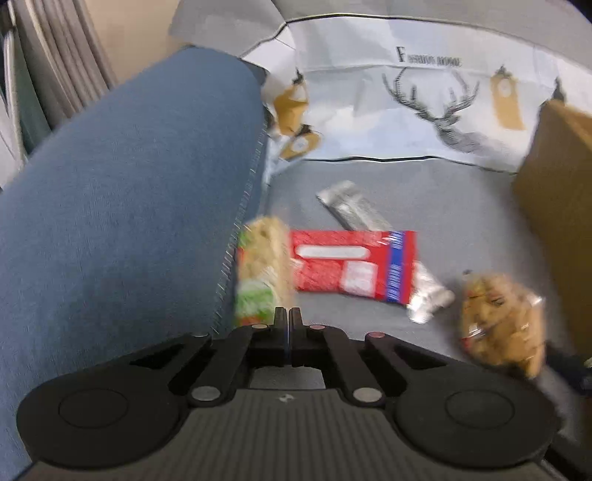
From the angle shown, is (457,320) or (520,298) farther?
(457,320)

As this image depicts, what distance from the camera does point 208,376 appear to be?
6.6cm

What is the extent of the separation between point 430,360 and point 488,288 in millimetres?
121

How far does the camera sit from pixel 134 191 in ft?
0.405

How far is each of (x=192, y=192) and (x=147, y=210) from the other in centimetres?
4.1

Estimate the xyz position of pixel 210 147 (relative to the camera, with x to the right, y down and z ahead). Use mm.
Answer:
(-58, -75, 192)

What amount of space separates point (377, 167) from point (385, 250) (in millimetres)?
133

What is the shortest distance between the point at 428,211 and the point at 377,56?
0.280 metres

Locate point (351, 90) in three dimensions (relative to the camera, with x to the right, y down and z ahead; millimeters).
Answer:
(101, -252, 383)

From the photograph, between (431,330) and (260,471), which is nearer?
(260,471)

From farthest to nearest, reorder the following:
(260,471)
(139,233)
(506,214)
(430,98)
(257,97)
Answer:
(430,98) > (257,97) > (506,214) > (139,233) > (260,471)

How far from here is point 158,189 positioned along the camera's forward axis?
0.136m

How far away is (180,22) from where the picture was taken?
306 millimetres

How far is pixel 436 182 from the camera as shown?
27.0 centimetres

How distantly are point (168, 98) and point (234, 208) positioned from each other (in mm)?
107

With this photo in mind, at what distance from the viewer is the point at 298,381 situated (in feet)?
0.576

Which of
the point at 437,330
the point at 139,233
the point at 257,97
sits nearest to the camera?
the point at 139,233

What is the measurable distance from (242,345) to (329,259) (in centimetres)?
14.3

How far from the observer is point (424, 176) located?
0.279 meters

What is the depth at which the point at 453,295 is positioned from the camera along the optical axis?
19.3 centimetres

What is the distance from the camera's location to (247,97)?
0.910 ft

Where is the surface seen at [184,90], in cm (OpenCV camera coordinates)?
(-8.8, -13.4, 19.4)
